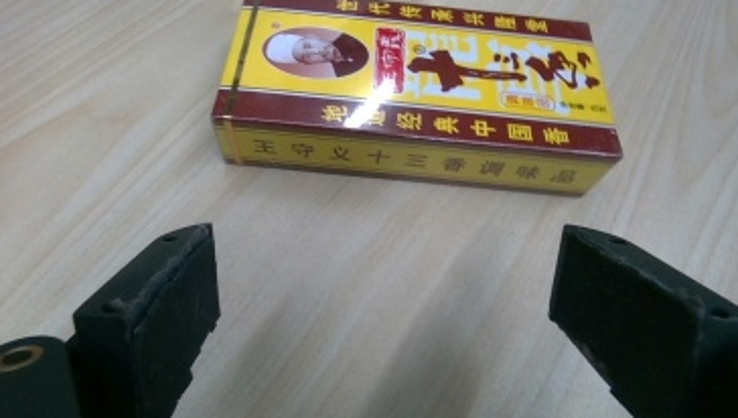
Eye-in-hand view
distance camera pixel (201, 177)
About 5.6 in.
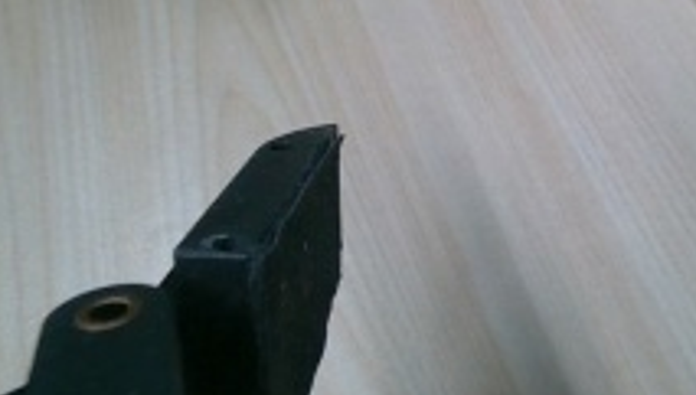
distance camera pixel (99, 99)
About 7.9 in.
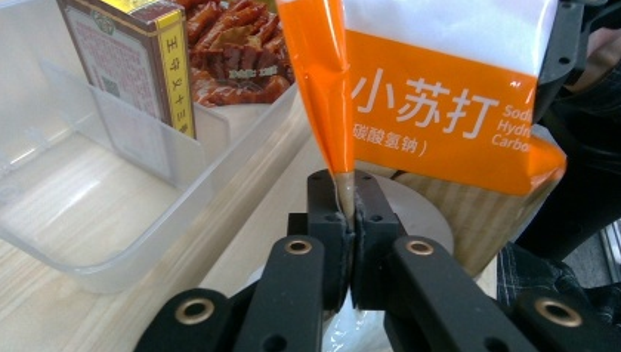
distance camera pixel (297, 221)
About 3.6 in.
